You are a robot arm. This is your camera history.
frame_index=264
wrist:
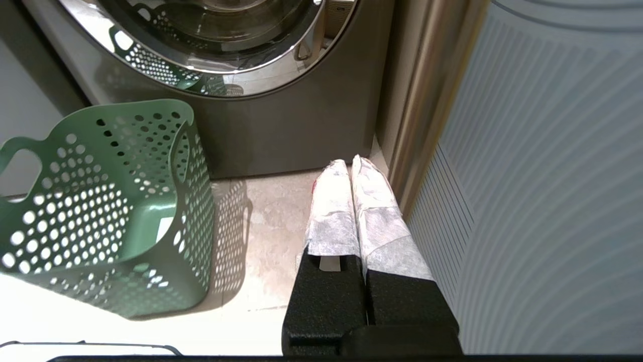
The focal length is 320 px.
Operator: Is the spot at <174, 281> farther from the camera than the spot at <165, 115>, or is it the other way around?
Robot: the spot at <165, 115>
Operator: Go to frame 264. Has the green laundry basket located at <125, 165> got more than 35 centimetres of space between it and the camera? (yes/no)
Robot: yes
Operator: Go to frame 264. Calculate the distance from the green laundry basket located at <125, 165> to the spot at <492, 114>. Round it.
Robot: 81 centimetres
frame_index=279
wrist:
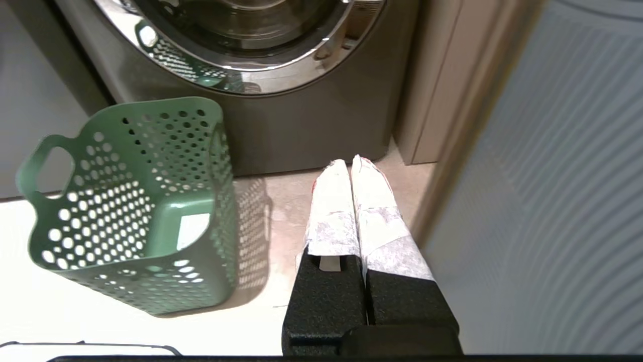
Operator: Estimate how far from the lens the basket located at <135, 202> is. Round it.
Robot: 79 centimetres
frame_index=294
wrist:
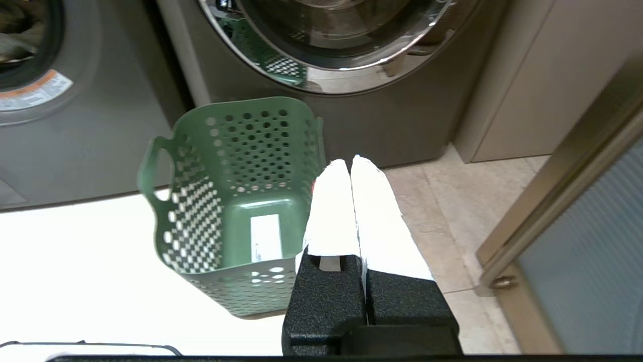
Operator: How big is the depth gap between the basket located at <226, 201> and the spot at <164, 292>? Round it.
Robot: 11 centimetres
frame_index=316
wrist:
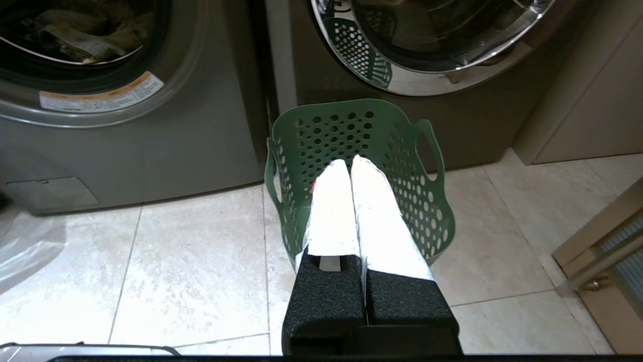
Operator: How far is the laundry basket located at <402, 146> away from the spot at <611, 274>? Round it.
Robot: 50 centimetres
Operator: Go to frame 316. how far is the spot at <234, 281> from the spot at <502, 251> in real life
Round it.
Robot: 67 centimetres
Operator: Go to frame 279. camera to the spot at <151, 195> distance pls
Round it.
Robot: 84 centimetres
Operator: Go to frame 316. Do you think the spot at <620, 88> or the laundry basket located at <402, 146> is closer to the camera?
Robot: the laundry basket located at <402, 146>
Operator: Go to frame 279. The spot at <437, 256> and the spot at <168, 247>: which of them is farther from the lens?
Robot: the spot at <168, 247>
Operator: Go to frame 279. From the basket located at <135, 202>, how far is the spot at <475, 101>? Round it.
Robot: 77 centimetres
